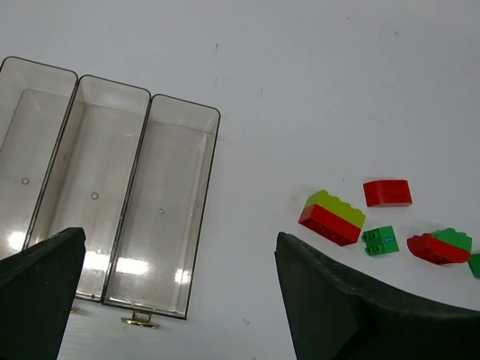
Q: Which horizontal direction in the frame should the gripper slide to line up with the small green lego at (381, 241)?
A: right
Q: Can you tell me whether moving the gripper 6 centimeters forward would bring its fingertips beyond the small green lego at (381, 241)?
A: no
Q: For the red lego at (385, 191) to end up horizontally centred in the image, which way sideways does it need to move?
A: left
